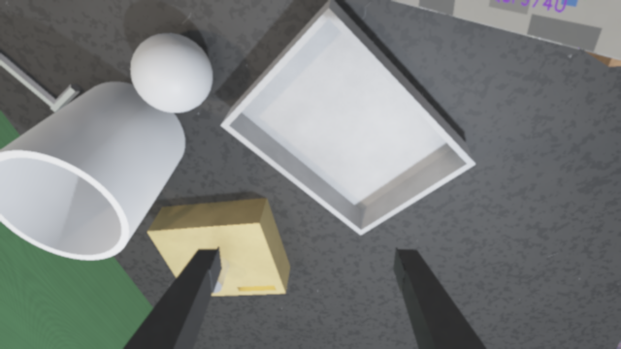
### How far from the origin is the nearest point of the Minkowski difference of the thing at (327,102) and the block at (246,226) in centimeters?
5.3 cm

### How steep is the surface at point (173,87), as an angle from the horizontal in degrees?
23°

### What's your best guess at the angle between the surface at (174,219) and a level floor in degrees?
90°

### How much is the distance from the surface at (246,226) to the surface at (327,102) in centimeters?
13.0 cm

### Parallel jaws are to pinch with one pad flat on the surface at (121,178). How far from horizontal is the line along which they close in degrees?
0°

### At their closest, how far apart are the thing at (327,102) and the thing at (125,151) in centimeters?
4.8 cm

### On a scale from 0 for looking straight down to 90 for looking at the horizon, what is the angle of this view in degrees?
37°

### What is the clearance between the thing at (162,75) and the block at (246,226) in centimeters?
11.2 cm

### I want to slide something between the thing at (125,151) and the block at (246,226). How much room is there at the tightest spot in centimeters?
1.9 cm

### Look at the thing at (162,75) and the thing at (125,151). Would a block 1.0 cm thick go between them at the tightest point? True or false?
True

